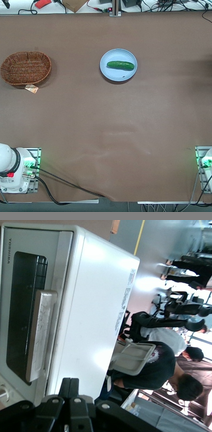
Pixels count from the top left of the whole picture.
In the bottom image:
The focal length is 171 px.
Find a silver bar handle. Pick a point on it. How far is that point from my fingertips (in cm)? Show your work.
Where the fingertips would meet: pixel (73, 384), depth ≈ 15.5 cm
Silver bar handle: pixel (41, 334), depth ≈ 22.9 cm
Forward = object depth - fingertip depth = 22.9 - 15.5 = 7.4 cm
Right of the fingertips ≈ -4.7 cm
Down from the fingertips ≈ -4.3 cm
Total distance = √(forward² + right² + down²) = √(7.4² + (-4.7)² + (-4.3)²) = 9.8 cm
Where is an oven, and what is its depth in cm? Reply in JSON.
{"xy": [92, 303], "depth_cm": 26.8}
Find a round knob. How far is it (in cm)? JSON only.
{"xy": [2, 394], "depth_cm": 34.8}
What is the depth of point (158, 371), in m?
1.40
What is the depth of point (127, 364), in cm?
147.4
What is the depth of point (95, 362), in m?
0.36
